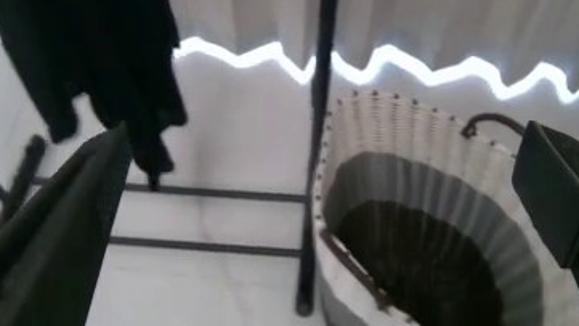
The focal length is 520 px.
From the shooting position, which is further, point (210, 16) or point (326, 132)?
point (210, 16)

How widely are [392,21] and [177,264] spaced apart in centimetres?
86.2

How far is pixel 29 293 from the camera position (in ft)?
0.41

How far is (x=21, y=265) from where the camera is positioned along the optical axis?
134mm

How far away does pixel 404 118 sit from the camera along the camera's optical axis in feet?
2.96

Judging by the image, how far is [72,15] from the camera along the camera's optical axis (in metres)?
0.59

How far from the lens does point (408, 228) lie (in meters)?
1.12

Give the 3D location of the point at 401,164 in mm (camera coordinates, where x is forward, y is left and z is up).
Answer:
(997, -214, -3)

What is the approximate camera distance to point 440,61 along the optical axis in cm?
148.5

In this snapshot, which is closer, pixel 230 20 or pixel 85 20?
pixel 85 20

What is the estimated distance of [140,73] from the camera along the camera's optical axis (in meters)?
0.75

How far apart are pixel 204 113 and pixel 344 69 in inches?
16.40

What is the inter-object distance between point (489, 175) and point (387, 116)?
0.657 ft

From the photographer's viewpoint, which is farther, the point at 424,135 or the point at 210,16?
the point at 210,16

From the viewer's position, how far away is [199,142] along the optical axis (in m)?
1.34

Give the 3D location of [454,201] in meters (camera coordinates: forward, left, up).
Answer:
(1.001, -0.317, -0.074)

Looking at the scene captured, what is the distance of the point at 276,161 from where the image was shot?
1.32 m

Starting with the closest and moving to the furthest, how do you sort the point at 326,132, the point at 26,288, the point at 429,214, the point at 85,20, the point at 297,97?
1. the point at 26,288
2. the point at 85,20
3. the point at 326,132
4. the point at 429,214
5. the point at 297,97

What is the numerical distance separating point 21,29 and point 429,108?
615mm

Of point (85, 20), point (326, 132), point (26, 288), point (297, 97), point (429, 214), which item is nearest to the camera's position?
point (26, 288)

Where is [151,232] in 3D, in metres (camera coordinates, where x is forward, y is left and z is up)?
(1.199, 0.322, -0.160)

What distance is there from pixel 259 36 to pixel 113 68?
2.843 feet

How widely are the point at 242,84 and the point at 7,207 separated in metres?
0.67
